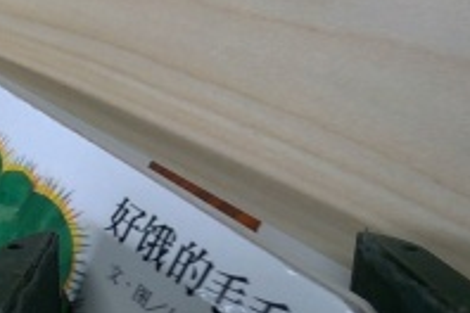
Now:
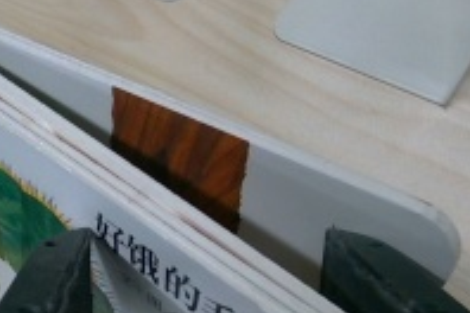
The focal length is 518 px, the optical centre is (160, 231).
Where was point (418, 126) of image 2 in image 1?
out of view
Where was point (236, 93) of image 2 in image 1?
[88, 5]
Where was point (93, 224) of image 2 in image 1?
moved
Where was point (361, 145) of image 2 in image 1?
[263, 38]
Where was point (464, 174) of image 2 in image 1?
[427, 45]
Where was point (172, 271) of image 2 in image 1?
moved
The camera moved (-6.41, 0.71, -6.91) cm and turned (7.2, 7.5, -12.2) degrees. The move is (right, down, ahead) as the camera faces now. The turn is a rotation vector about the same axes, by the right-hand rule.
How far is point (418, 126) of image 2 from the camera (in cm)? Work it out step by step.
Same point in image 1: out of view, so can't triangulate
Estimated depth ≈ 20.0 cm
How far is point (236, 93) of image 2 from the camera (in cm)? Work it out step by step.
Same point in image 1: (88, 5)
Lens distortion: small
Corrected for the turn = (88, 5) rotated by (-7.2, -7.5, 12.2) degrees = (65, 58)
Disparity in x = 65 − 236 = -171 px
Pixels from centre = 65 − 160 = -95 px
Depth = (focal length × move right − pixels from centre × move ahead) ÷ disparity = (518 × (-6.41) − (-95) × (-6.91)) ÷ (-171) = (-3320.38 − 656.45) ÷ (-171) = -3976.83 ÷ (-171) = 23.3 cm
